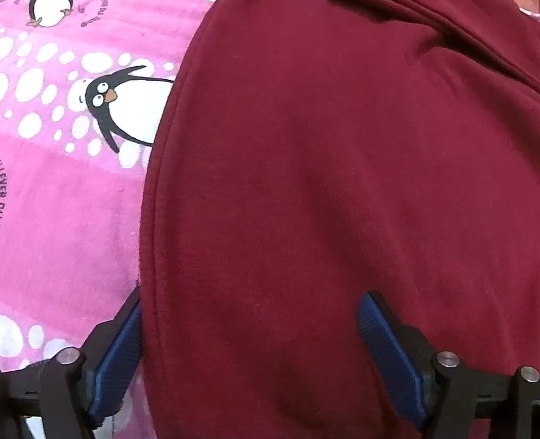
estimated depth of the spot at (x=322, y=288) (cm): 12.3
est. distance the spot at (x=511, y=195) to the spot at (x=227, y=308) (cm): 19.4
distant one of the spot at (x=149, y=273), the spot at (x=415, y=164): spot at (x=415, y=164)
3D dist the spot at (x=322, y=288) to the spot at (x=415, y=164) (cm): 8.8
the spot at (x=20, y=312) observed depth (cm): 9.3
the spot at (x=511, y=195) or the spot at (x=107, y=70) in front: spot at (x=107, y=70)
